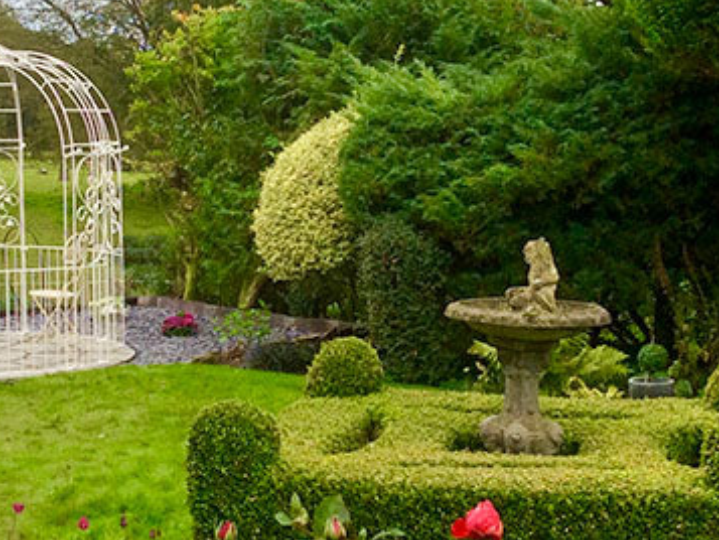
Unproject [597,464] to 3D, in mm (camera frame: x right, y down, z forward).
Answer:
(1212, 990, 5327)

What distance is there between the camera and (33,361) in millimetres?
11226

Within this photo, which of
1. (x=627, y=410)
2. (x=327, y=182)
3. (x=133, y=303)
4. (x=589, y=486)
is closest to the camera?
(x=589, y=486)

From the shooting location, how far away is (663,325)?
9.91 m

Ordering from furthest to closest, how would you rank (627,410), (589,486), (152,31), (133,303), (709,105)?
(152,31) > (133,303) > (709,105) > (627,410) > (589,486)

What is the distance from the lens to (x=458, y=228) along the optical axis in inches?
386

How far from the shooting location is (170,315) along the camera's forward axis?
1486cm

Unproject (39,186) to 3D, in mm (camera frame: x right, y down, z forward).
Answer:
(-7171, -1880, 23939)

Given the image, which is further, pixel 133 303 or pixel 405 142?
pixel 133 303

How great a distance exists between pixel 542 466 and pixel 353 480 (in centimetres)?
97

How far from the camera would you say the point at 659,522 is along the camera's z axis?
480 cm

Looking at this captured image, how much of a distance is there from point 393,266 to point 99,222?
4.65 m

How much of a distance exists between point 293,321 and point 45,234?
28.4 ft

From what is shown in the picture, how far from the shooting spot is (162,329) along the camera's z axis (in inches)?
537

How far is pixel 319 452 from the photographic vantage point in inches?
221

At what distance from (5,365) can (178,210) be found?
200 inches

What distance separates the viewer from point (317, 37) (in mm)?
13463

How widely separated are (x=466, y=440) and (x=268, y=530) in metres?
1.74

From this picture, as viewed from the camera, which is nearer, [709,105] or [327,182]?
[709,105]

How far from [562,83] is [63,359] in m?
5.94

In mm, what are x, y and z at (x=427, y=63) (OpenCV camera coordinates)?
(839, -2520, 12791)

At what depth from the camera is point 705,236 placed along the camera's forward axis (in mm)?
9493
